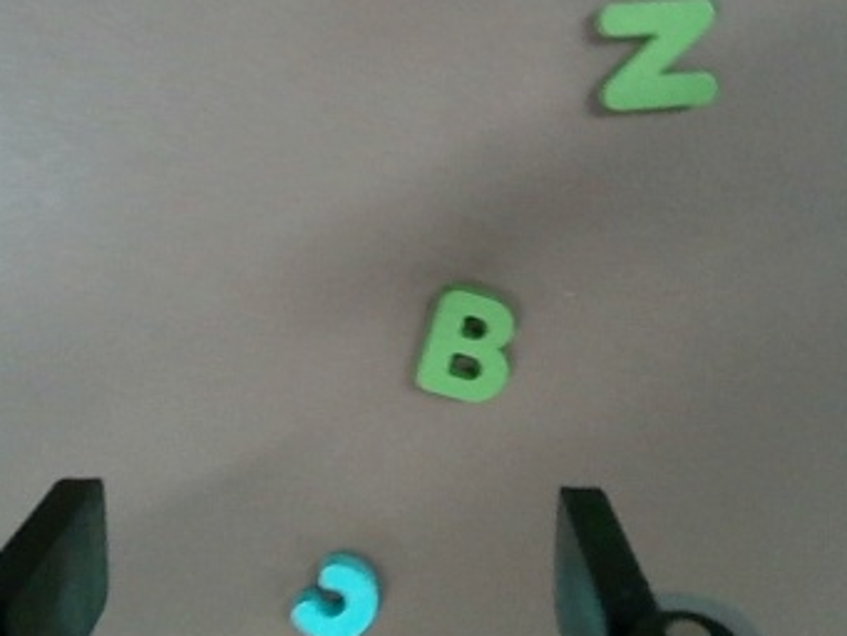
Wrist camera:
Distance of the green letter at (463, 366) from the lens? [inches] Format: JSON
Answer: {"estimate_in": 11.3}
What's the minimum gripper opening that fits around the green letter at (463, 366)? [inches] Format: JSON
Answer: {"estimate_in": 0.9}
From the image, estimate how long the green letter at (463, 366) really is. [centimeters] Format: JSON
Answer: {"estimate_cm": 3.2}
